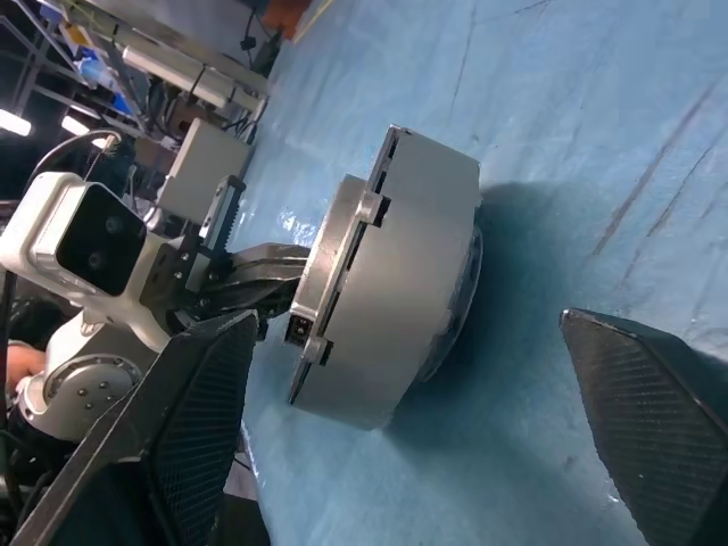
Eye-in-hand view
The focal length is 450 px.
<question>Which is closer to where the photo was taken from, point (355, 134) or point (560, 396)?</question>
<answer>The closer one is point (560, 396).</answer>
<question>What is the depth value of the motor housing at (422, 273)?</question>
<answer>It's 11.7 centimeters away.</answer>
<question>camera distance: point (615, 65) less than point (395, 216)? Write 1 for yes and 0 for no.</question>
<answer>0</answer>
